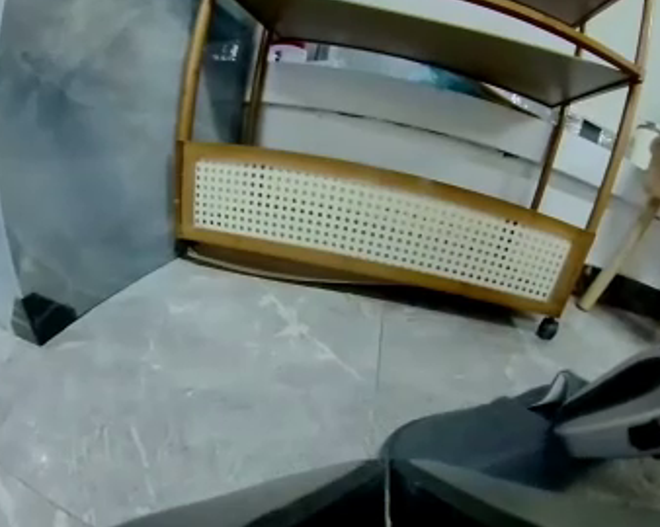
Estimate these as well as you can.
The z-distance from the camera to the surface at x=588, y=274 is 60.0 cm.
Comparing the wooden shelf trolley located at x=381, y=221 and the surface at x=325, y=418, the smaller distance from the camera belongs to the surface at x=325, y=418.
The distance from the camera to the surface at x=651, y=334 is 47.2 cm.
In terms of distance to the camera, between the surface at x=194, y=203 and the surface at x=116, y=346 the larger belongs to the surface at x=194, y=203.
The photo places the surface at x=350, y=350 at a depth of 33.3 cm.
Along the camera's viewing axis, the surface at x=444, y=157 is 61.1 cm out.
